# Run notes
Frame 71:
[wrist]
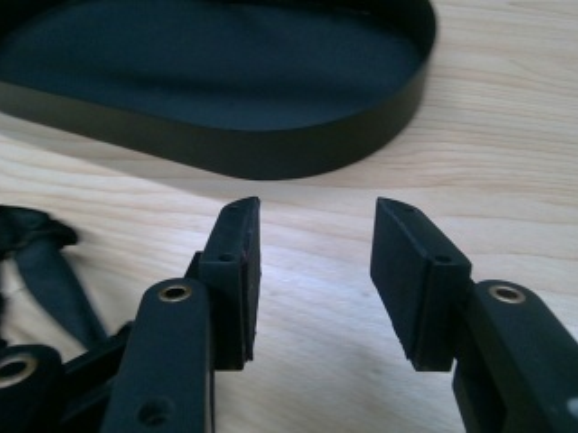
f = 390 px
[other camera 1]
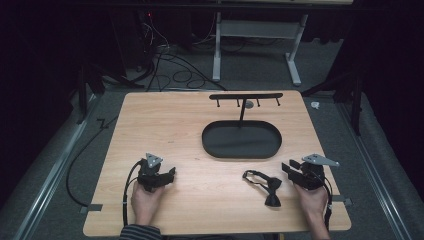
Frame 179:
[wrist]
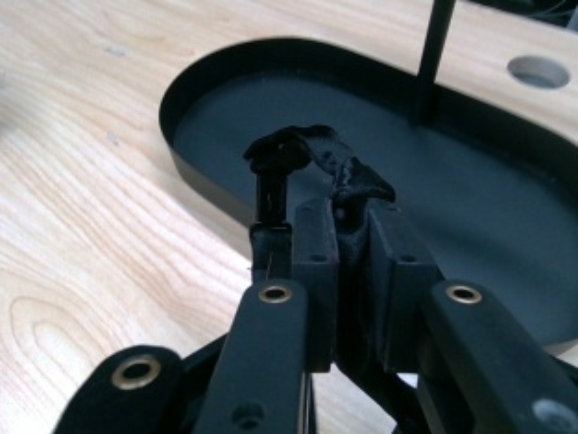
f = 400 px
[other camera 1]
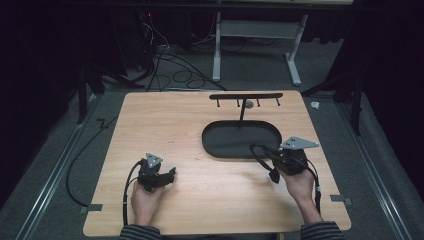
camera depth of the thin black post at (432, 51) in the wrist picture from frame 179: 235 mm
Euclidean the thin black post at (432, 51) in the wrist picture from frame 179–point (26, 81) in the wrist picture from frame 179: 327 mm
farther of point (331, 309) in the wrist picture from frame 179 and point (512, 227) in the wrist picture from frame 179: Point (512, 227) in the wrist picture from frame 179
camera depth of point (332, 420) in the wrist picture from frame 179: 171 mm
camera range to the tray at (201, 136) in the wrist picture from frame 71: 163 mm
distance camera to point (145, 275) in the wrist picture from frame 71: 155 mm
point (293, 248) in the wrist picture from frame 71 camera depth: 155 mm
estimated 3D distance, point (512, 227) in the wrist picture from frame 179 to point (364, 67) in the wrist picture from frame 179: 155 mm
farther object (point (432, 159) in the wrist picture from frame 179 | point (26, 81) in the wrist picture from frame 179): Point (26, 81) in the wrist picture from frame 179
